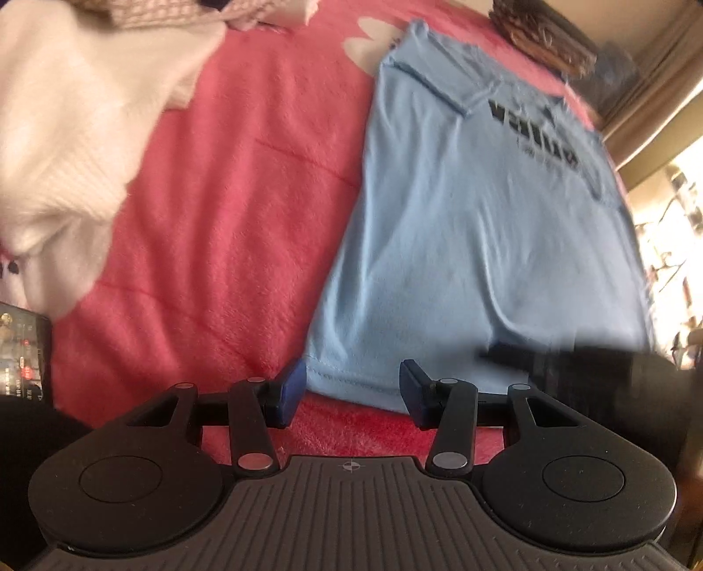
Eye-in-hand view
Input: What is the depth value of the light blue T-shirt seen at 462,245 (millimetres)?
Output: ~243 mm.
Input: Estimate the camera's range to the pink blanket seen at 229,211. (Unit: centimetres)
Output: ~18.6 cm.
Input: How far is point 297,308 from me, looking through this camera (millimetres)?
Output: ~184 mm.
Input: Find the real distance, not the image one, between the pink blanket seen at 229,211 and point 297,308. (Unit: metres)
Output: ~0.073 m.
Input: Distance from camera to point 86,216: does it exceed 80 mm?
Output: Yes.
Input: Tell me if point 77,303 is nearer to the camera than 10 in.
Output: Yes.
